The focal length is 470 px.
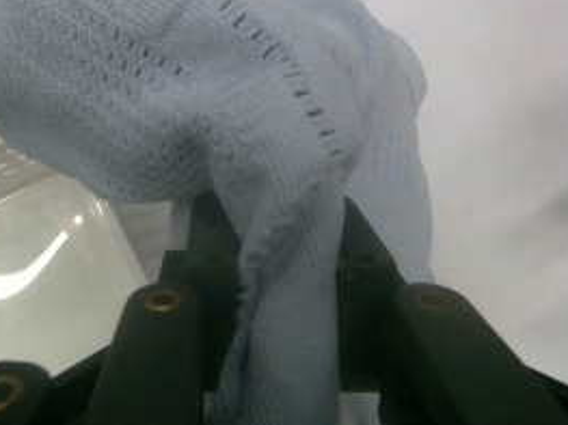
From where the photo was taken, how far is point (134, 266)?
1.095 feet

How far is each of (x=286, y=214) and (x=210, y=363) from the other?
0.097 feet

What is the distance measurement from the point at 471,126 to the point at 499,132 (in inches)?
1.03

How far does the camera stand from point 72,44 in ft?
0.272

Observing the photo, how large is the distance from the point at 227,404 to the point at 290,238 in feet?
0.105

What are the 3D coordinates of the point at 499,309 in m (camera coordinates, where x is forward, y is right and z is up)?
(0.410, 0.174, -0.079)

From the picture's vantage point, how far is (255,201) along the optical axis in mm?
85

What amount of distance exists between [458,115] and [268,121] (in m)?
0.367

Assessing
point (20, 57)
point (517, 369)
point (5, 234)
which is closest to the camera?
point (517, 369)

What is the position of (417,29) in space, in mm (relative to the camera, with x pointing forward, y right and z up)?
(408, 112, 156)

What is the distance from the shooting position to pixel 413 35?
40.7 centimetres

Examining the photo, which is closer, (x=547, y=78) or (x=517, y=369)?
(x=517, y=369)

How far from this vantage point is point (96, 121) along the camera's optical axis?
87mm

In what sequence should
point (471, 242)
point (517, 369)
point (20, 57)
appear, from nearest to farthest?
point (517, 369), point (20, 57), point (471, 242)

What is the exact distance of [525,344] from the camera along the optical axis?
16.29 inches

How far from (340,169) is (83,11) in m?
0.056

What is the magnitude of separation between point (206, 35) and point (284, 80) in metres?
0.017

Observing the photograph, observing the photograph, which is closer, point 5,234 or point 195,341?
point 195,341

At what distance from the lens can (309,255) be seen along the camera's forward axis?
0.277 ft

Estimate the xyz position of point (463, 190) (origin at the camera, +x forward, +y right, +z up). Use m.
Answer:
(0.408, 0.146, 0.018)

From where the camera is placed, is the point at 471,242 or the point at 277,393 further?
the point at 471,242

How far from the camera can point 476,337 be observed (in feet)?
0.225

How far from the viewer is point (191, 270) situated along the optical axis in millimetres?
78
